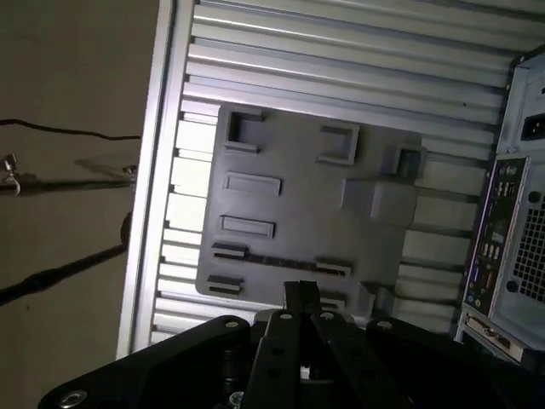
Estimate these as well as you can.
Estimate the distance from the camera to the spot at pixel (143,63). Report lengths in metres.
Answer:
The distance between the lens and the spot at pixel (143,63) is 1.115 m.
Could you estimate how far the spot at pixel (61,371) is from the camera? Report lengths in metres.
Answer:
The range from the camera to the spot at pixel (61,371) is 1.208 m.
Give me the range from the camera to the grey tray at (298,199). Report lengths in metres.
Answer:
The grey tray at (298,199) sits 0.357 m from the camera.
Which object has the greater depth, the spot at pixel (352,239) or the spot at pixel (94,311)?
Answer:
Depth comparison of the spot at pixel (352,239) and the spot at pixel (94,311): the farther is the spot at pixel (94,311).
